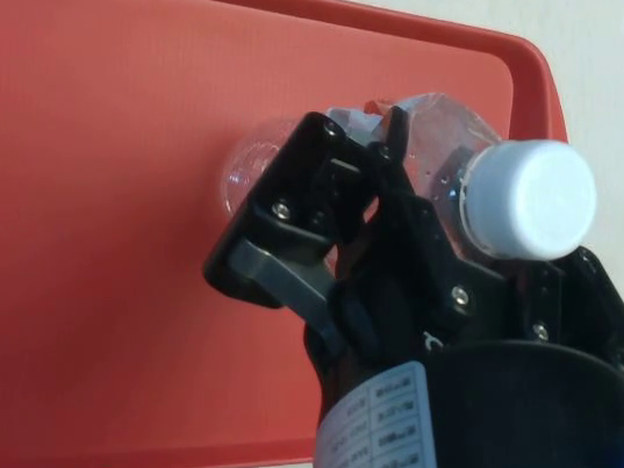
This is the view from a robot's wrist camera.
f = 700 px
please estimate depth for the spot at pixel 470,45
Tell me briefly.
The range from the camera to the spot at pixel 470,45 is 17 in.
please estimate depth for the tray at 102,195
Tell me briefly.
The range from the camera to the tray at 102,195 is 14 in.
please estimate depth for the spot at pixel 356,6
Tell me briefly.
The range from the camera to the spot at pixel 356,6 is 16 in.
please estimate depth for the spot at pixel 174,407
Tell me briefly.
The range from the camera to the spot at pixel 174,407 is 15 in.
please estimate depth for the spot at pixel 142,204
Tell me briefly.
The range from the camera to the spot at pixel 142,204 is 14 in.
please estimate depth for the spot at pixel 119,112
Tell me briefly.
The range from the camera to the spot at pixel 119,112 is 14 in.
